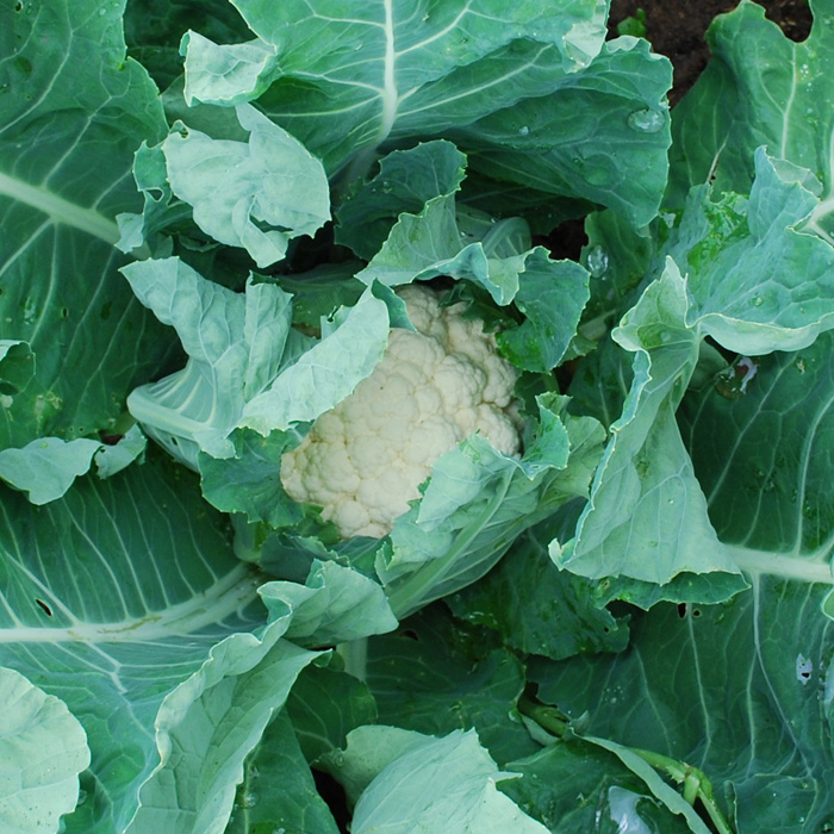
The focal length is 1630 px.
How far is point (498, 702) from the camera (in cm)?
101.0
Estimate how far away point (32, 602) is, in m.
0.905
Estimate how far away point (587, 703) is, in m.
1.028
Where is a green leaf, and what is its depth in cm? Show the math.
Location: (651, 466)
Opposite edges: (643, 599), (670, 261)
Apparent span = sqrt((670 - 643)^2 + (599 - 261)^2) = 339 px
Real span: about 18.0 cm
Depth = focal length * real span / apparent span = 1630 * 18.0 / 339 = 86.5 cm
